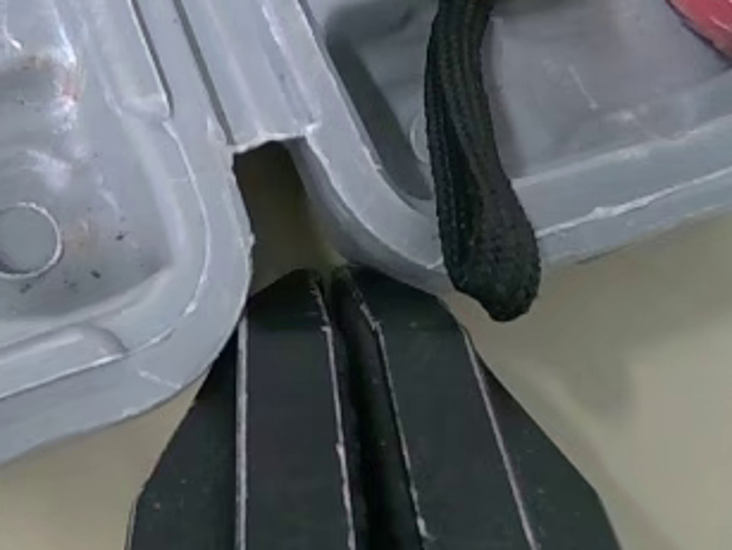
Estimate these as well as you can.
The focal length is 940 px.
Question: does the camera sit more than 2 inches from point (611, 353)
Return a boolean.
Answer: true

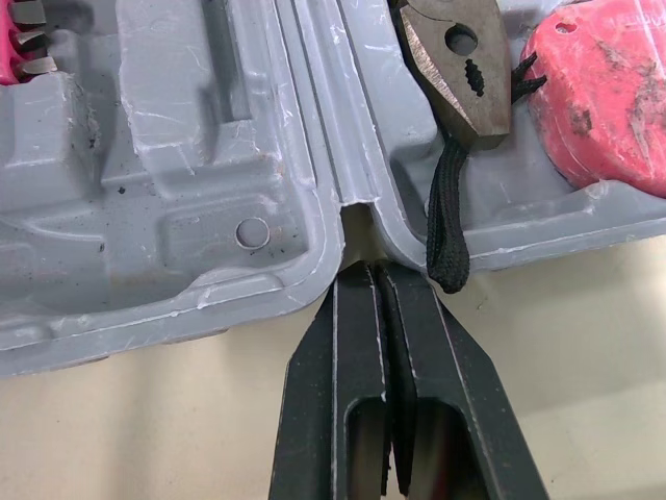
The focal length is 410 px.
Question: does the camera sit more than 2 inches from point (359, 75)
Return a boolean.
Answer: true

